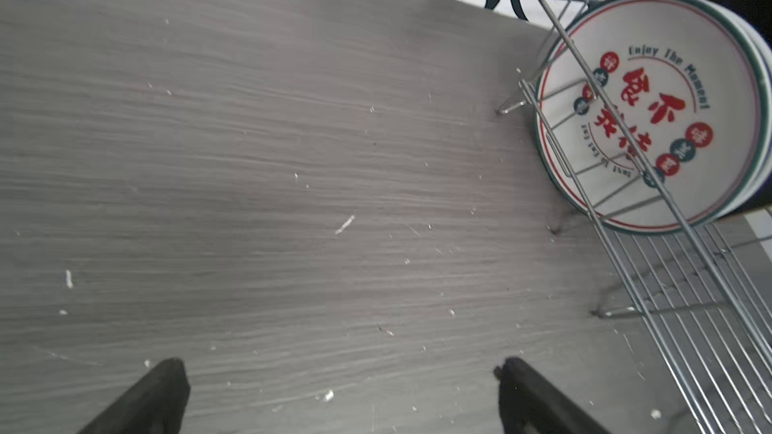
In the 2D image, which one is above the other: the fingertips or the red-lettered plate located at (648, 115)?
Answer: The red-lettered plate located at (648, 115)
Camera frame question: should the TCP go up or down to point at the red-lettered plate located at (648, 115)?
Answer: Up
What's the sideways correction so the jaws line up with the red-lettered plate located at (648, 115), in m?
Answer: Right: 0.274 meters
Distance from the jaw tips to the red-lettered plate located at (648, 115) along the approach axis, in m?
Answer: 0.218 meters
